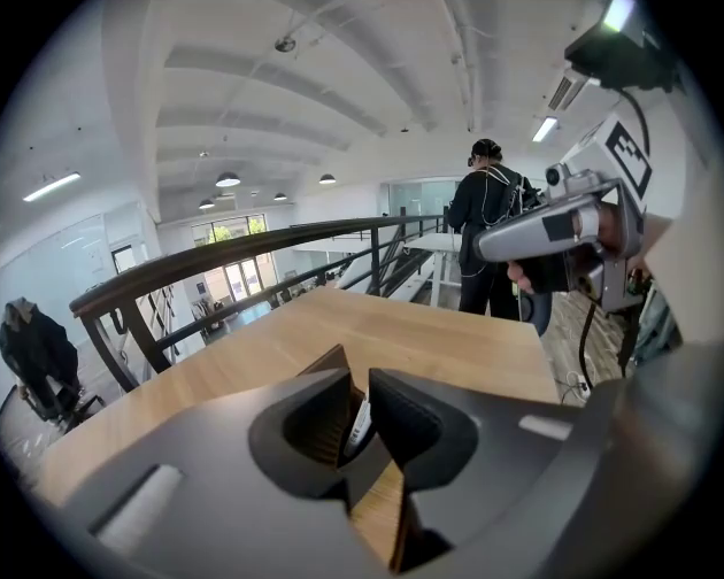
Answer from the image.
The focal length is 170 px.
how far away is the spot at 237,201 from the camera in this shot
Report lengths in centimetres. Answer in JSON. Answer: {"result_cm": 472}
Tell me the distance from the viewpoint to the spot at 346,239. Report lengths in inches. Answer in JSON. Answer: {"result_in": 259}
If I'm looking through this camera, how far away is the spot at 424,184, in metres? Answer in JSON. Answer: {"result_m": 5.65}
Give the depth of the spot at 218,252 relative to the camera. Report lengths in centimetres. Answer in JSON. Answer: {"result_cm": 48}
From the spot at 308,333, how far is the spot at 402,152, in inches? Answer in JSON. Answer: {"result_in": 227}
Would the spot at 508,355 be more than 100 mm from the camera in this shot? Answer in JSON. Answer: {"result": true}
